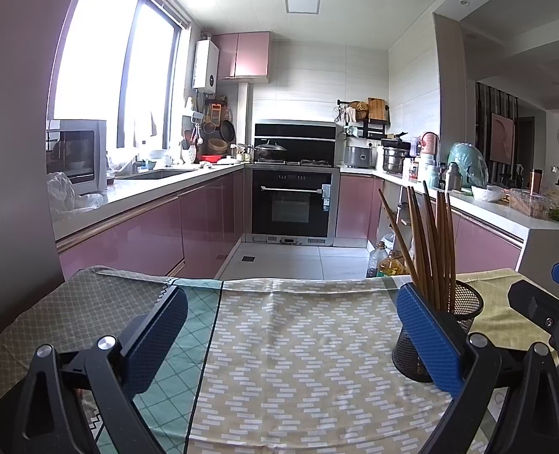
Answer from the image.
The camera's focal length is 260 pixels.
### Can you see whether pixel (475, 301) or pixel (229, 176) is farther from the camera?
The more distant is pixel (229, 176).

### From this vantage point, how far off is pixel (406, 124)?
That's 2.12 meters.

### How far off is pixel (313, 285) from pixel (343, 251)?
My estimate is 2.10 meters.

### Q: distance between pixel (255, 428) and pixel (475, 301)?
Around 0.26 meters, point to point.

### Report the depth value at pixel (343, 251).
About 2.43 meters from the camera.

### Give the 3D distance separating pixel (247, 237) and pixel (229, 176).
~0.79 meters

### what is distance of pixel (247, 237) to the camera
Pixel (247, 237) sits about 2.58 meters away.

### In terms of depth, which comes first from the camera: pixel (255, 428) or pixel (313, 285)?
Going with pixel (255, 428).

